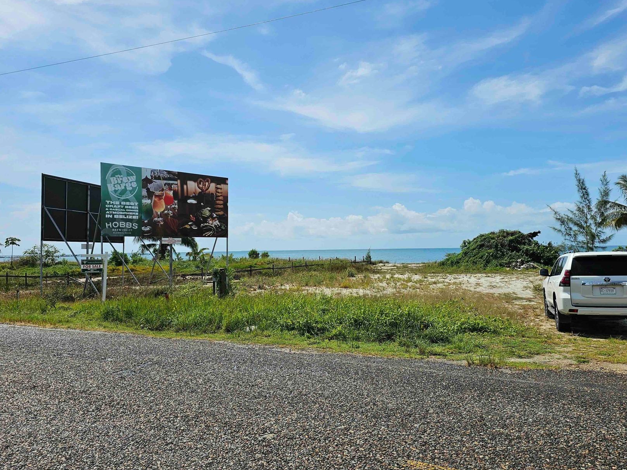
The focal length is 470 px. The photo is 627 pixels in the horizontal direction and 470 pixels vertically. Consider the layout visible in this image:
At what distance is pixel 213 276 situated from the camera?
17480 millimetres

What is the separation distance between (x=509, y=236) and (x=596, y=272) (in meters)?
33.8

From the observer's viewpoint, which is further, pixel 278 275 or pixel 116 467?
pixel 278 275

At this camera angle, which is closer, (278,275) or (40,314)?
(40,314)

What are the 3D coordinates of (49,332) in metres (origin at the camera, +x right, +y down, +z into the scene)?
(-6.09, 2.25, 11.06)

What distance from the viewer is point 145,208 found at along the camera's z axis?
21.1 metres

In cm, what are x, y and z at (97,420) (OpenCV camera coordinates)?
(-219, 189, 486)

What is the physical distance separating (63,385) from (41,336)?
4805 millimetres

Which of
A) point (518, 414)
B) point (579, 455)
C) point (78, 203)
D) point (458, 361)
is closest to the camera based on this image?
point (579, 455)

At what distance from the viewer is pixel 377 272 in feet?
117

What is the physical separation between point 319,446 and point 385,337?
19.8ft

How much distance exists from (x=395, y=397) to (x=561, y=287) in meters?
6.99

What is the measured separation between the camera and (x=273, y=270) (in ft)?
110

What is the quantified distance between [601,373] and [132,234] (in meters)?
18.6

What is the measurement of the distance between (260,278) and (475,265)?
795 inches

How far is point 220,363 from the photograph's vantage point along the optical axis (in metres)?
7.37

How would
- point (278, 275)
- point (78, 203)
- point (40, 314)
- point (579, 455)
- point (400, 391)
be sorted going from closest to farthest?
point (579, 455)
point (400, 391)
point (40, 314)
point (78, 203)
point (278, 275)

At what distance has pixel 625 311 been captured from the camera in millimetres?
9906

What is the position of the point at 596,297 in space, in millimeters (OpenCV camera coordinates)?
(6230, 1373, 10137)

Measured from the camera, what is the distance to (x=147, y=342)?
9.55m

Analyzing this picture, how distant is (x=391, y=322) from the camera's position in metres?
10.3

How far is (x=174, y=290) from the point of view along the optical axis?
20065 mm

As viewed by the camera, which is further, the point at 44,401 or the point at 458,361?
the point at 458,361
